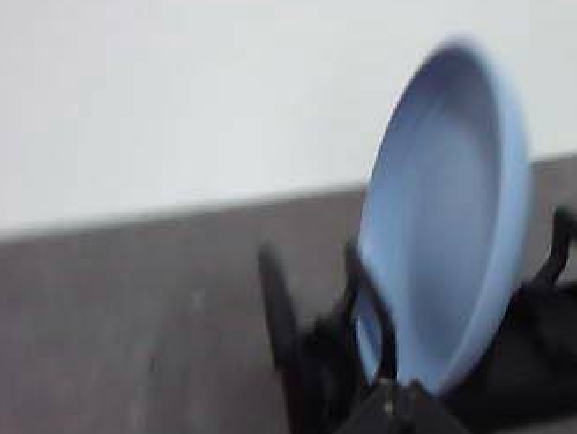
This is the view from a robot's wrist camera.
Which is nearer to the camera, would you say: the spot at pixel (454, 207) or the spot at pixel (4, 237)? Reply in plain English. -> That's the spot at pixel (454, 207).
Which is nearer to the camera, would you say: the spot at pixel (362, 170) or the spot at pixel (219, 256)? Reply in plain English. -> That's the spot at pixel (219, 256).
Which is nearer to the camera, would you say: the spot at pixel (205, 186) or the spot at pixel (392, 221)? Reply in plain English. -> That's the spot at pixel (392, 221).
Range to the spot at pixel (22, 150)? Reply in plain English. -> I'd estimate 28.8 inches.
